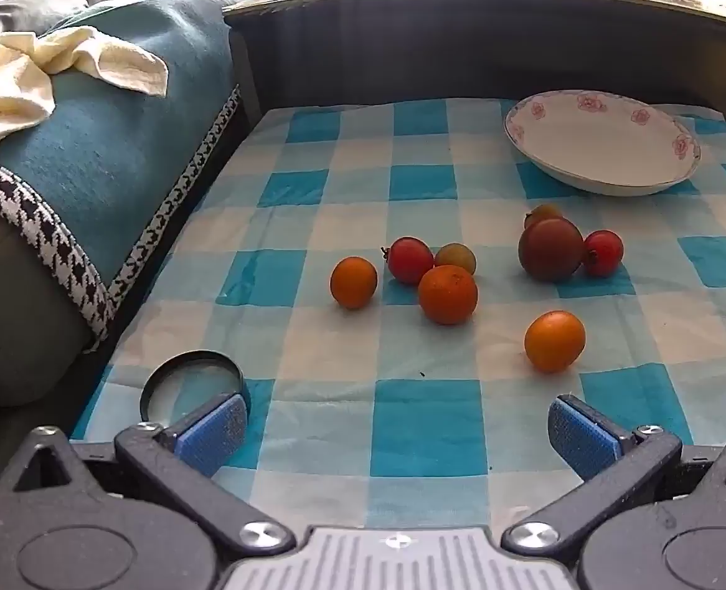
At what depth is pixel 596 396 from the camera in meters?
0.214

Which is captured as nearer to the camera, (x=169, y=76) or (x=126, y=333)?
(x=126, y=333)

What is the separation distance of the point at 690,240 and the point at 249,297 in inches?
12.53

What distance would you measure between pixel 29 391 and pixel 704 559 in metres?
0.326

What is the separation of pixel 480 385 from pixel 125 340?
0.733 ft

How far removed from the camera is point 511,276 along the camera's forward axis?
28.5cm

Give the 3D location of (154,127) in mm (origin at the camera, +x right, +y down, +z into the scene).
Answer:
(-167, -131, 323)

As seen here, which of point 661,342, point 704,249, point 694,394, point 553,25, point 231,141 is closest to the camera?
point 694,394

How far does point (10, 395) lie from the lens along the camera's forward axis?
0.228 meters

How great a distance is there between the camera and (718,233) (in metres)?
0.278

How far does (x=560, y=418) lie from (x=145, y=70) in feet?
1.209

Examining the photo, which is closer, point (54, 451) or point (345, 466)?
point (54, 451)

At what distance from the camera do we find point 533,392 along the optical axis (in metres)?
0.223

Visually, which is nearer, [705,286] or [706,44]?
[705,286]

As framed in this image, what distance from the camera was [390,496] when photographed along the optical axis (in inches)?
7.65

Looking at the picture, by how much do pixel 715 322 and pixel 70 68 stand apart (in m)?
0.491

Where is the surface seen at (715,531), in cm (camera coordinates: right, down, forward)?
(5.3, 3.7, 4.8)

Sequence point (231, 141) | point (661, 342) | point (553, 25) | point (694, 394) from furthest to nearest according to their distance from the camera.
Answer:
point (231, 141), point (553, 25), point (661, 342), point (694, 394)

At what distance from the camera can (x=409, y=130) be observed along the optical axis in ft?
1.421

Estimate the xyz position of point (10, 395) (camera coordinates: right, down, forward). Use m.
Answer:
(-0.227, 0.064, 0.228)

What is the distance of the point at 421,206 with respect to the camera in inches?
13.72

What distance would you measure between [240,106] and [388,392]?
396 millimetres

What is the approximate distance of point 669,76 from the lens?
15.20 inches
